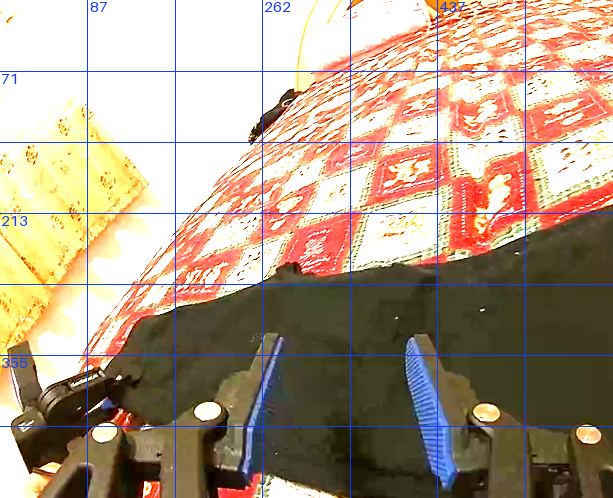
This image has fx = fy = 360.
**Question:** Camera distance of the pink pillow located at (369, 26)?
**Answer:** 1285 millimeters

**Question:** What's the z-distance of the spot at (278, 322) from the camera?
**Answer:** 277 millimeters

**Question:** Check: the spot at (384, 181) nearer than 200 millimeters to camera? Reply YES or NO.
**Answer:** NO

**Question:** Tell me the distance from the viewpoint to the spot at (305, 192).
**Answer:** 504 millimeters

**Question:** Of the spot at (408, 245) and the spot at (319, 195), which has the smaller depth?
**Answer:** The spot at (408, 245)

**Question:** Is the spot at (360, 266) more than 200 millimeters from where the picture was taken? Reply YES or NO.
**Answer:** YES

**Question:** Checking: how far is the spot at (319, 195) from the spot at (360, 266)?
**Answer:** 190 millimeters

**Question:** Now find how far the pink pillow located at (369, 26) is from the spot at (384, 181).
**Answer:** 1256 millimeters

